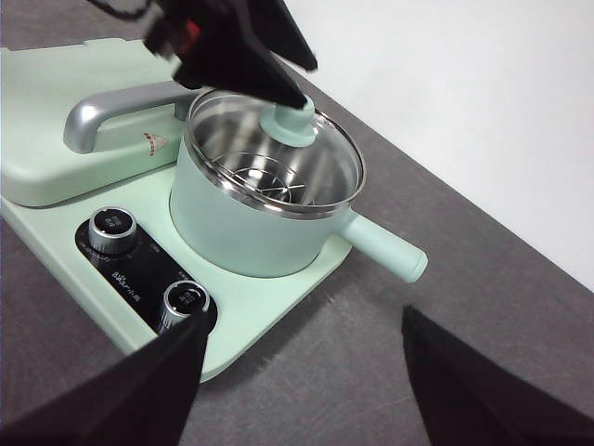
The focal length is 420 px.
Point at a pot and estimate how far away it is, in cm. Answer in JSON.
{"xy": [239, 162], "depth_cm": 40.4}
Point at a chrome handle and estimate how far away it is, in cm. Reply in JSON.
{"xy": [94, 111], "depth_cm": 32.4}
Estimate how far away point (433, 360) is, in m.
0.097
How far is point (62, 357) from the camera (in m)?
0.314
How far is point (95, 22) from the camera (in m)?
0.650
